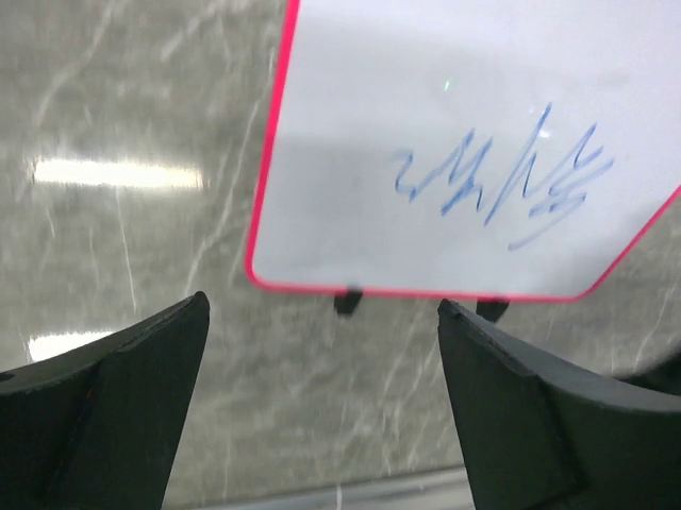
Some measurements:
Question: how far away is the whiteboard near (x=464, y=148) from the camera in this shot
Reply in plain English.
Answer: Depth: 0.278m.

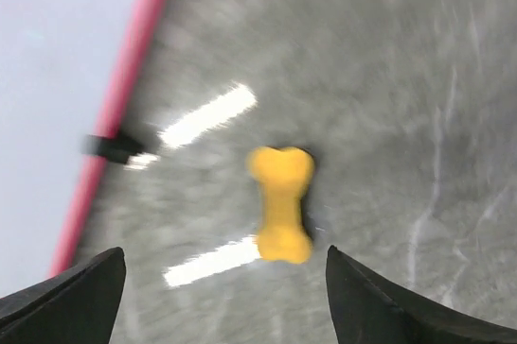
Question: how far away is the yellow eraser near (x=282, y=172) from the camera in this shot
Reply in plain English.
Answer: Depth: 0.219m.

